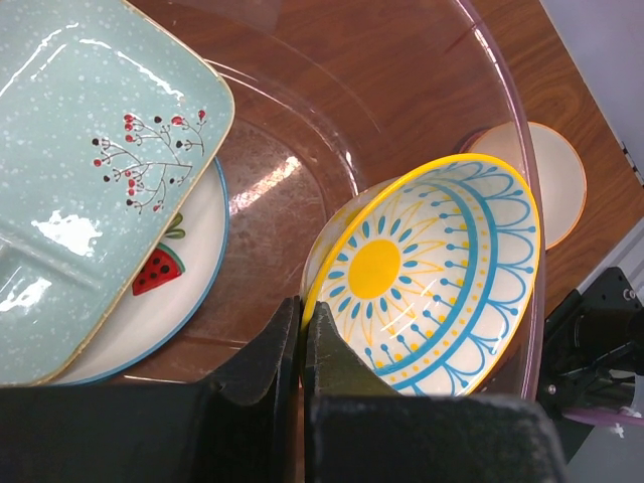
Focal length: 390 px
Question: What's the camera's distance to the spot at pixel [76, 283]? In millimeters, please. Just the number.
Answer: 225

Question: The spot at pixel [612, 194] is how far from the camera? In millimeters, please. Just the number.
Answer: 504

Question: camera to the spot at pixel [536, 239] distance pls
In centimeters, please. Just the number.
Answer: 17.3

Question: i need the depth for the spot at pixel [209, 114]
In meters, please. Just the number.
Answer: 0.244

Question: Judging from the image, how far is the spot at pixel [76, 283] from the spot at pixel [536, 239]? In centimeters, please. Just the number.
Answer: 24.5

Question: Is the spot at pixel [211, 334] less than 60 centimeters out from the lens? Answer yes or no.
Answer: yes

